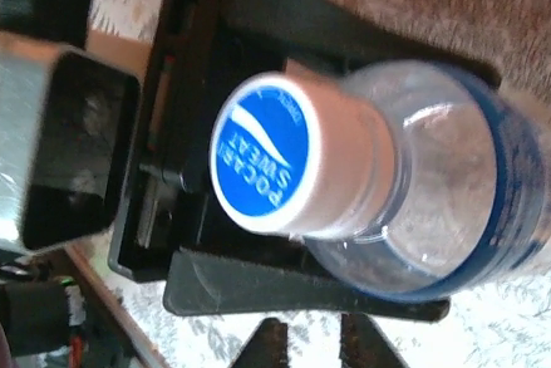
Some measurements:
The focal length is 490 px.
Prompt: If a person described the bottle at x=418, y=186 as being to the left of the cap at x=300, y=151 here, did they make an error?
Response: yes

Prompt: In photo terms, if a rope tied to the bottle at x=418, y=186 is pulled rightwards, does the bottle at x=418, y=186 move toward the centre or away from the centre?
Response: away from the centre

